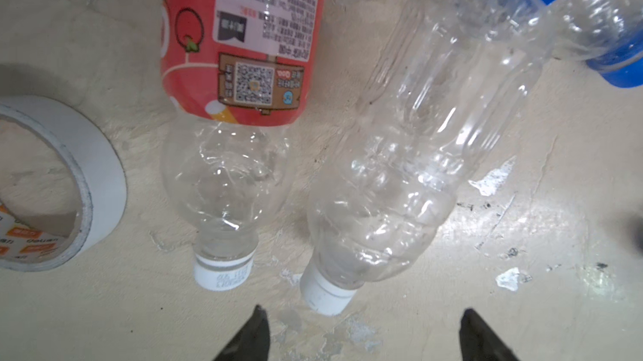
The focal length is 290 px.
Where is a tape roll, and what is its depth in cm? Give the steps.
Location: (69, 135)
Edge pixels: (47, 98), (47, 269)
Size in the image = 269 - 98 = 171 px
Actual size ≈ 9.1 cm
Distance = focal length * actual size / size in the image = 290 * 9.1 / 171 = 15.4 cm
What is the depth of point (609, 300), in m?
0.203
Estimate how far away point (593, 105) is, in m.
0.168
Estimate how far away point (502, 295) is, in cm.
20.1
